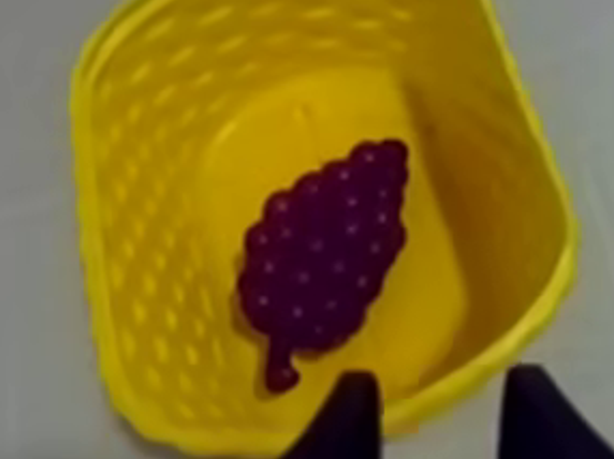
- If the robot picked up the grapes, would it need to carry it left or right to reach the basket at pixel (138,73)?
- Left
- Estimate the width of the grapes: is it above 4 inches?
- No
- vertically in the picture, does the basket at pixel (138,73) go down or up to reach the grapes?
- Down
